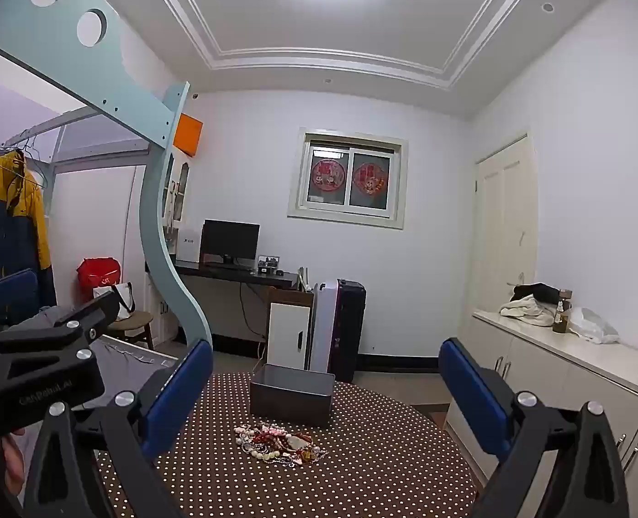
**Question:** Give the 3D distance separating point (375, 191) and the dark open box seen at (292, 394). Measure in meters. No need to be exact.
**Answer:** The dark open box seen at (292, 394) lies at a distance from point (375, 191) of about 2.30m.

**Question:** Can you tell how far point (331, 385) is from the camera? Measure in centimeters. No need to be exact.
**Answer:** Looking through the camera, point (331, 385) is about 51cm away.

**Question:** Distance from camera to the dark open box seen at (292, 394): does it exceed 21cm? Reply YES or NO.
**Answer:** YES

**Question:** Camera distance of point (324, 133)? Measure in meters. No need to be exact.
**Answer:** Along the camera's viewing axis, point (324, 133) is 2.39m out.

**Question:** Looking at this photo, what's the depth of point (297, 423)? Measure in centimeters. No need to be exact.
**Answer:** The estimated depth of point (297, 423) from the camera is 43cm.

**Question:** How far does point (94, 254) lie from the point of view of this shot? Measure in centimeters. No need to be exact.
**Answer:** The camera is separated from point (94, 254) by 150cm.

